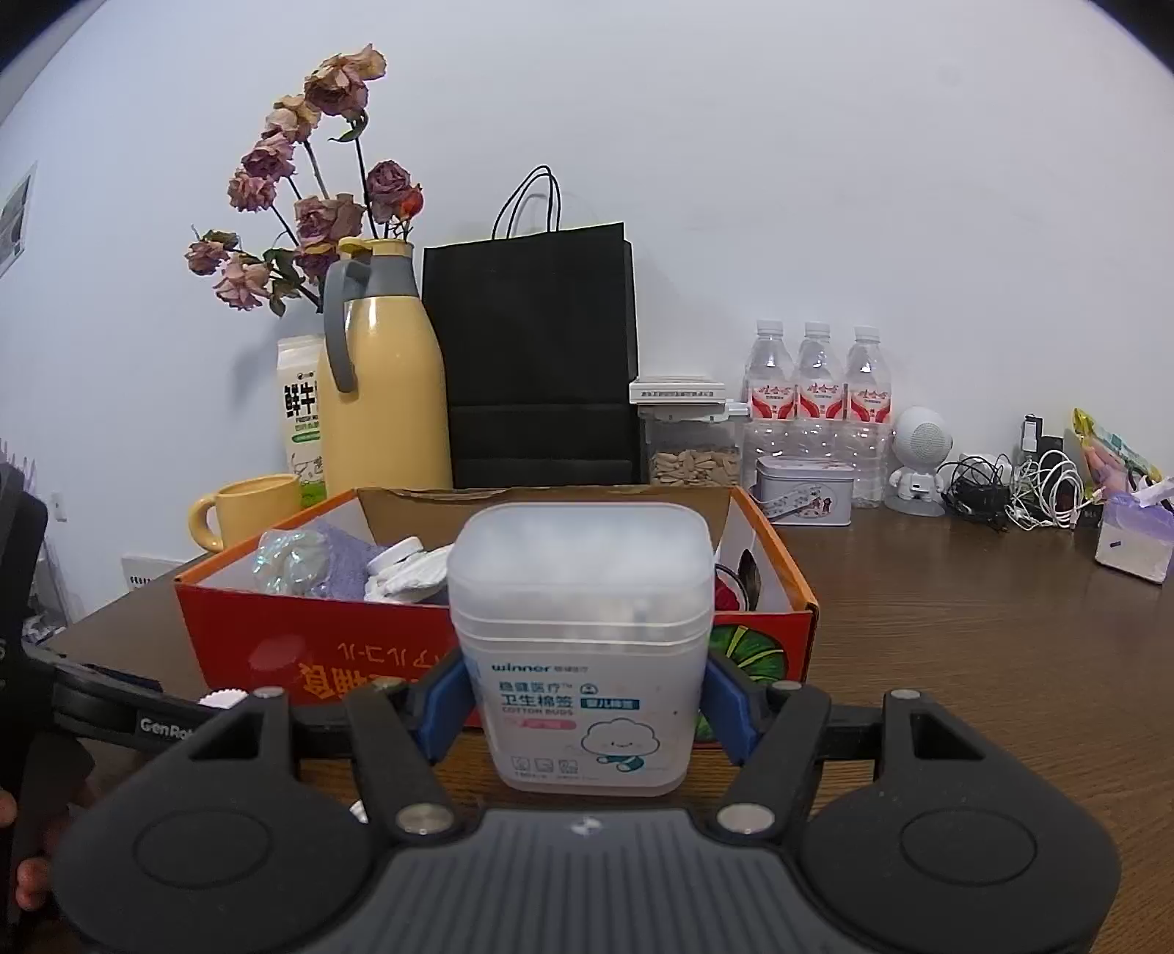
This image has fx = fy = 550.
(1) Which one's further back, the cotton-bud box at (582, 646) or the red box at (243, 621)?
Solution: red box
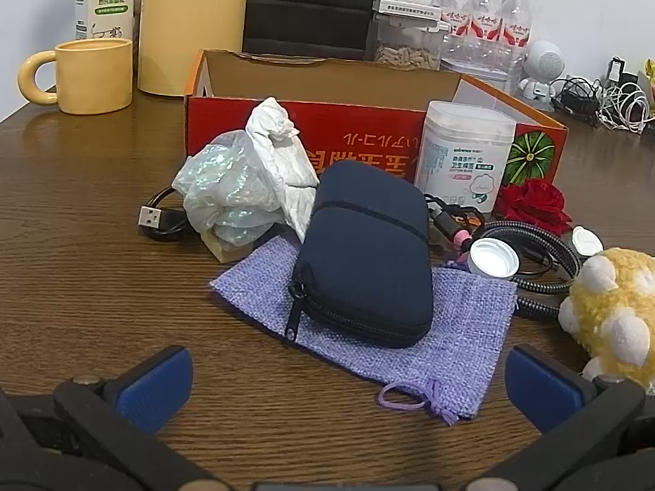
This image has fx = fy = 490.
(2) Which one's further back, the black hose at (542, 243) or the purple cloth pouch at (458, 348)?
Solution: black hose
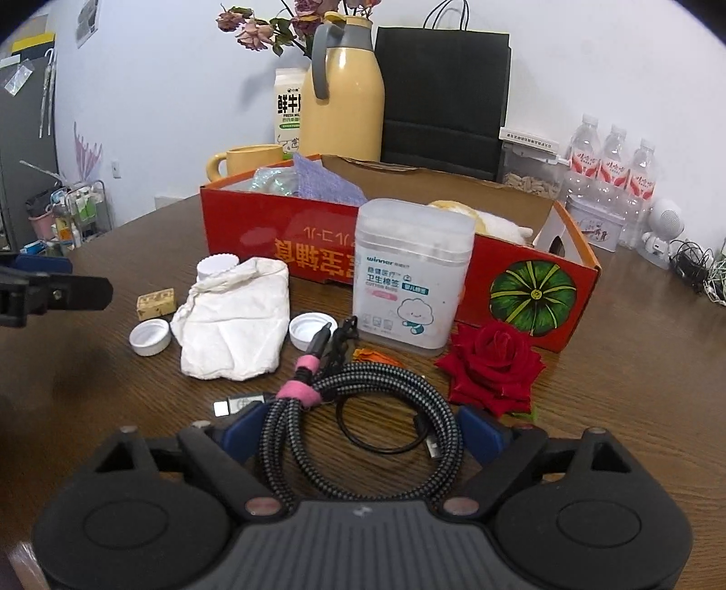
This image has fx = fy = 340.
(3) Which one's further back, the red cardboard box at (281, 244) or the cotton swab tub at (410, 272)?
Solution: red cardboard box
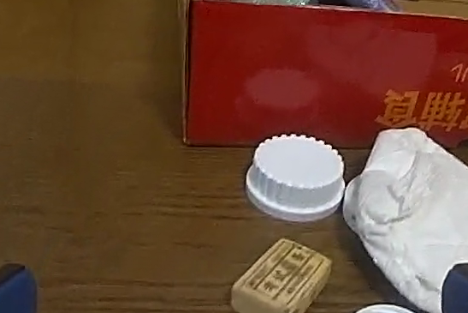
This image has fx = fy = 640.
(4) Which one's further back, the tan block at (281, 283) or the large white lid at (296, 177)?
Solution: large white lid
